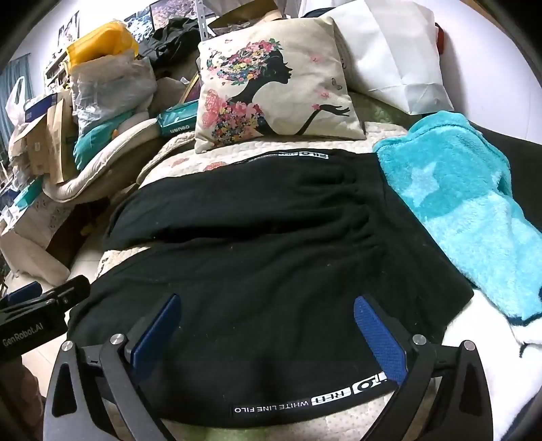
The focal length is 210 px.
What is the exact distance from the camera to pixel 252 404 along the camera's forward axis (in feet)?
0.38

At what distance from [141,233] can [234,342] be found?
0.662 ft

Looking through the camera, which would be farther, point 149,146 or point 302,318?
point 149,146

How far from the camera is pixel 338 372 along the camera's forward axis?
125 millimetres

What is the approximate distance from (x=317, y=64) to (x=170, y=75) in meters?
0.79

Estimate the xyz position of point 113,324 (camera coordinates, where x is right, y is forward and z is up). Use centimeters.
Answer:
(-17.2, 16.7, -10.1)

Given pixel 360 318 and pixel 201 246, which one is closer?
pixel 360 318

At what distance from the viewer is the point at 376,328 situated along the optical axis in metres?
0.08

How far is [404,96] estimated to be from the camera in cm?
31.8

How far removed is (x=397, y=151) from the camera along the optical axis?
0.780 feet

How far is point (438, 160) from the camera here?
168 mm

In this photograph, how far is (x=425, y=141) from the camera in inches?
7.68

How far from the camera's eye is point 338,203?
0.796 feet

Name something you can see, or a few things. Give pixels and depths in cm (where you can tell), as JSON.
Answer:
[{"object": "pants", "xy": [257, 244], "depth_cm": 22.3}, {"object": "turquoise blanket", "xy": [457, 210]}, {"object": "pillow", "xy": [277, 88], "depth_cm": 33.9}]

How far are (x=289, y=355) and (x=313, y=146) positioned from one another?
1.177 feet

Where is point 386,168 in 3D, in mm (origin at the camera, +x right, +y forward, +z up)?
(168, 251, 92)

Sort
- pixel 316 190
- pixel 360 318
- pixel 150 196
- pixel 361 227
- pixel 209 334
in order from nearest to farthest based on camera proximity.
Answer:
1. pixel 360 318
2. pixel 209 334
3. pixel 361 227
4. pixel 316 190
5. pixel 150 196

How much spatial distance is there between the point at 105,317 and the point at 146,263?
0.293ft
